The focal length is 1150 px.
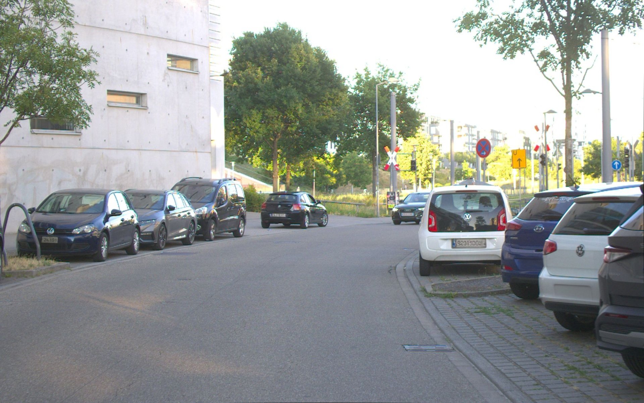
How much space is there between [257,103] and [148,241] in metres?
39.3

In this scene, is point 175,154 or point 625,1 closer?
point 625,1

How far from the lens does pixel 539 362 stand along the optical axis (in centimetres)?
1022

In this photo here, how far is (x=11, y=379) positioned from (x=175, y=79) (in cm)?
3280

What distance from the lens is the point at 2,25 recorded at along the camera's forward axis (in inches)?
782

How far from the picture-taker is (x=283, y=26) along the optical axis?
68633 millimetres

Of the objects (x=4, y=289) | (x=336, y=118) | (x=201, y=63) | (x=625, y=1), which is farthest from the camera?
(x=336, y=118)

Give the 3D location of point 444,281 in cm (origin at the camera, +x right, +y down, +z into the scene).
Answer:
(202, 134, 1853)

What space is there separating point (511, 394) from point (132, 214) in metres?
16.5

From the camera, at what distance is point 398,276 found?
19.5 meters

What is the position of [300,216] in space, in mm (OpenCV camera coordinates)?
(-723, 721, 43527)

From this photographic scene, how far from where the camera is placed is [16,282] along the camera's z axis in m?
17.9

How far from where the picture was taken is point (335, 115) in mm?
68620

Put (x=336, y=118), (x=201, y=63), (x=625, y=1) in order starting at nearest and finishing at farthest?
(x=625, y=1)
(x=201, y=63)
(x=336, y=118)

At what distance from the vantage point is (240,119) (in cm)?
6675

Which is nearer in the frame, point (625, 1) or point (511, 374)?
point (511, 374)

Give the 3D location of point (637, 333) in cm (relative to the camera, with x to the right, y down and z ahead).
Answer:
(217, 92, 785)

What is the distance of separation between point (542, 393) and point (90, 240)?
606 inches

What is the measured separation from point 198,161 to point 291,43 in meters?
25.4

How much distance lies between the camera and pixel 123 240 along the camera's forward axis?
78.7 ft

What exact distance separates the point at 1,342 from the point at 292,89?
54305mm

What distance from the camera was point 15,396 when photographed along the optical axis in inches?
336

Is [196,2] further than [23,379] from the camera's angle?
Yes
